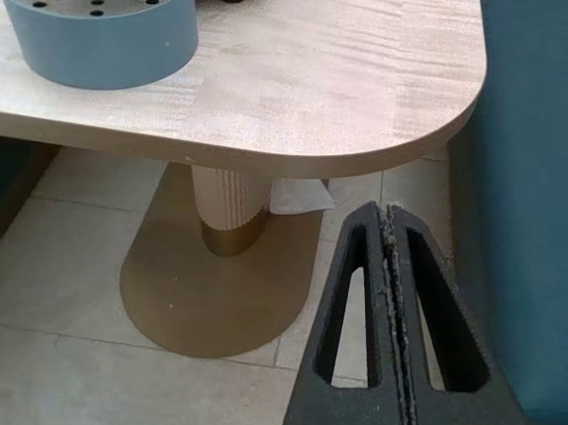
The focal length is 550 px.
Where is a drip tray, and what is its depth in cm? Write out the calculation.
Pixel: (98, 33)
Opposite edges: (8, 14), (194, 14)
Apparent size = 194 − 8 = 186 px
True size ≈ 11.1 cm
Distance from the camera = focal length × true size / apparent size = 550 × 11.1 / 186 = 32.8 cm
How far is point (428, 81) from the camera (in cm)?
39.8
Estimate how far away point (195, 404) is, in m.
0.98
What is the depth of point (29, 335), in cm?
101.2
